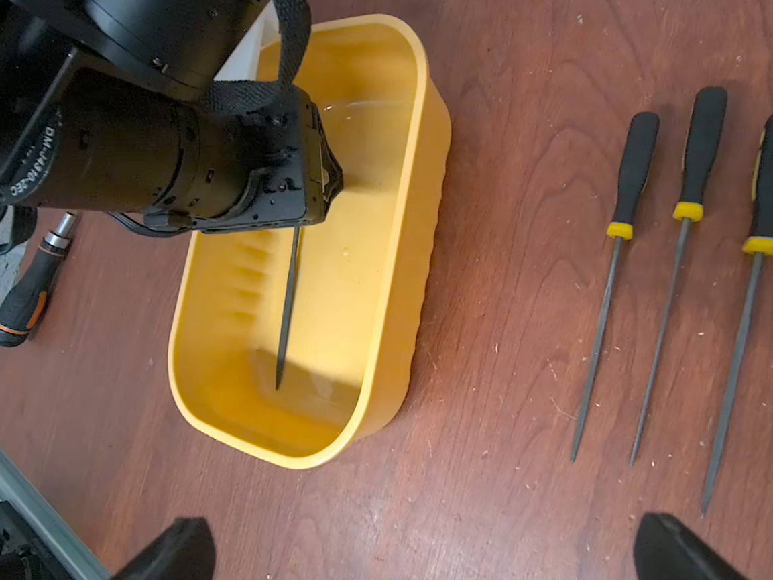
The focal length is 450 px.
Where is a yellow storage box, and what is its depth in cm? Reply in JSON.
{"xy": [365, 75], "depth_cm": 31.0}
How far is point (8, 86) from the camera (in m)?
0.135
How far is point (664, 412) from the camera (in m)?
0.218
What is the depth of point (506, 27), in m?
0.292
